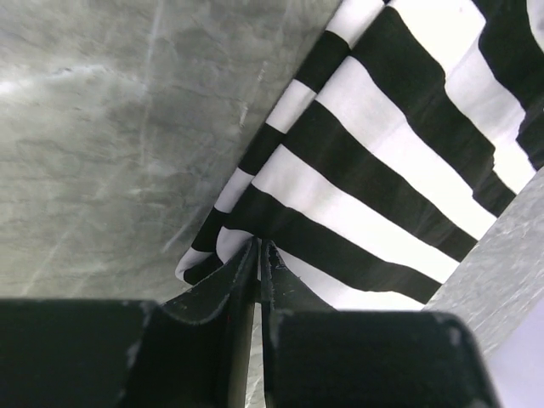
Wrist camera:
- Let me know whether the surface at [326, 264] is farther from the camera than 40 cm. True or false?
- false
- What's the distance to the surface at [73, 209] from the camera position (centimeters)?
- 10.8 cm
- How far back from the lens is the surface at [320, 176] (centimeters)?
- 14.1 cm
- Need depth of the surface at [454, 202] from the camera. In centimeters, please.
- 19.6 cm
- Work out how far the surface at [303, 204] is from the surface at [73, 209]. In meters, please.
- 0.088 m
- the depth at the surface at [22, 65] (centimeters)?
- 8.4 cm
